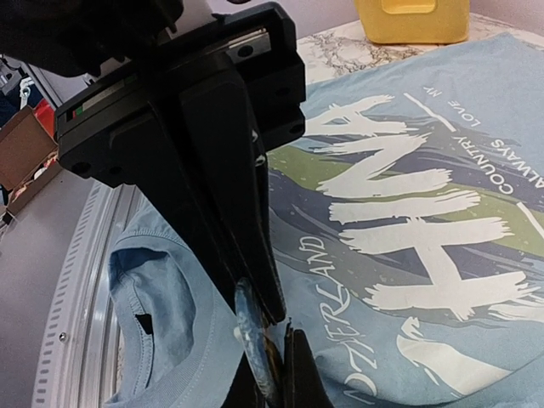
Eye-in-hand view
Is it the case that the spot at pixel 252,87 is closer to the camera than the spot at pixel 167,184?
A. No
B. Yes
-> A. No
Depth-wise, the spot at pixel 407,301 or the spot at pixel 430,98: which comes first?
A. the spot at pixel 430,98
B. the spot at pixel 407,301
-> B. the spot at pixel 407,301
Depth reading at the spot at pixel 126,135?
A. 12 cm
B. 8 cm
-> B. 8 cm
